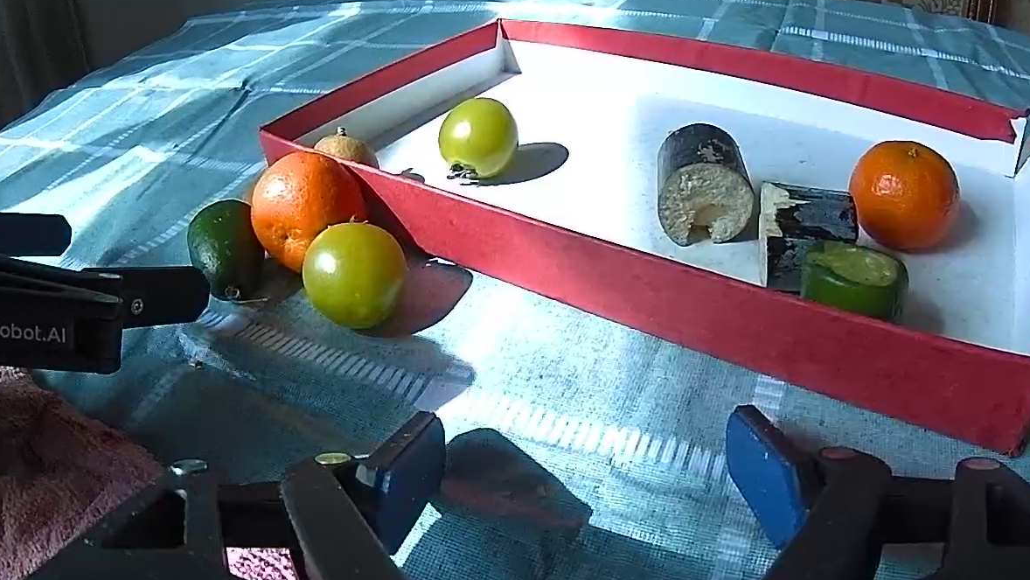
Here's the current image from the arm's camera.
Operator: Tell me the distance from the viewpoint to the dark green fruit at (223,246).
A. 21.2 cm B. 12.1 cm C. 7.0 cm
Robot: A
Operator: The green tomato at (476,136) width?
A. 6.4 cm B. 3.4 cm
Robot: B
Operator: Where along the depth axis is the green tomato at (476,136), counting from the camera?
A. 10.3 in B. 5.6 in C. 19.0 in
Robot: A
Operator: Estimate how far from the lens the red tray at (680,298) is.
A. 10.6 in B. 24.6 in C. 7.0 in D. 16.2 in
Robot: C
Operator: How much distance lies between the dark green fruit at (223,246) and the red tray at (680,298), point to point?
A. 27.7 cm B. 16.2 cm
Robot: B
